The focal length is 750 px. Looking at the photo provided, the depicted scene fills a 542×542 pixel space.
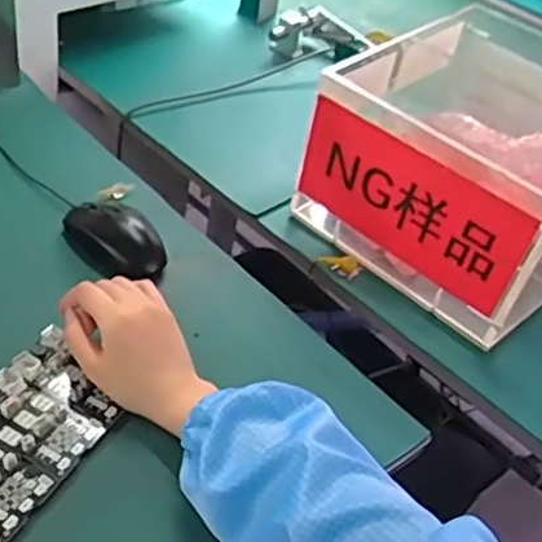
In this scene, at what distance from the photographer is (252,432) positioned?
49.6cm

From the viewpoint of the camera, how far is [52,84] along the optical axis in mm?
983

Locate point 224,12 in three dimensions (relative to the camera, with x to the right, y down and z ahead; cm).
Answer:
(-7.4, -37.7, 114.2)

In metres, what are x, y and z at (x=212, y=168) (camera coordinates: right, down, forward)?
(-0.074, -0.121, 0.919)

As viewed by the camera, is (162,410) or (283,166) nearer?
(162,410)

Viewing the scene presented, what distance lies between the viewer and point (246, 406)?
1.657 ft

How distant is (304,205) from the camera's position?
0.801m

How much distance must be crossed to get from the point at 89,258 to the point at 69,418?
7.23 inches

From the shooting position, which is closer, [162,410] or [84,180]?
[162,410]

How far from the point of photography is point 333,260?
0.769 m

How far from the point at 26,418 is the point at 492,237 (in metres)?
0.407

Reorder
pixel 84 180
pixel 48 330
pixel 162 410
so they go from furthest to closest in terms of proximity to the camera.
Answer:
pixel 84 180 > pixel 48 330 > pixel 162 410

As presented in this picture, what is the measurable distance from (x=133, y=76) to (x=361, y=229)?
0.403 metres

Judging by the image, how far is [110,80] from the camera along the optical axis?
0.960m

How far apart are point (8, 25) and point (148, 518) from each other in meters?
0.583

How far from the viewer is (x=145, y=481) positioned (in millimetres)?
510

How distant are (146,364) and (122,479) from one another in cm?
8.4

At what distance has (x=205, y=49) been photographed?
1.061 metres

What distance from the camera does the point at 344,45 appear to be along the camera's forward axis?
1058mm

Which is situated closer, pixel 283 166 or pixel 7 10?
pixel 7 10

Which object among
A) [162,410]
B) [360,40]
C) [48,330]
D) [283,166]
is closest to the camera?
[162,410]

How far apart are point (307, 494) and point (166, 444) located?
0.141m

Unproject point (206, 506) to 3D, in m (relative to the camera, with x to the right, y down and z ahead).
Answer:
(-0.043, 0.154, 0.476)
